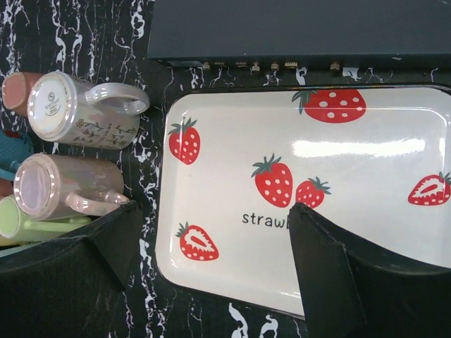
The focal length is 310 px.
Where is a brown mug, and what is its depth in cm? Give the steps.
Pixel: (18, 82)
Edges: (11, 109), (25, 72)
Apparent size = √((25 - 11)² + (109 - 72)²) = 40 px
Real size ≈ 5.5 cm
Depth = focal length · real size / apparent size = 310 · 5.5 / 40 = 42.6 cm
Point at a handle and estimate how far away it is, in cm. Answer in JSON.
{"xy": [105, 91], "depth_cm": 36.2}
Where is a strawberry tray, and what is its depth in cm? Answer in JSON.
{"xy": [360, 151], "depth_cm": 33.5}
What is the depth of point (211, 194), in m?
0.405
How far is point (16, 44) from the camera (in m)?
0.581
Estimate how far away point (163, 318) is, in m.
0.434
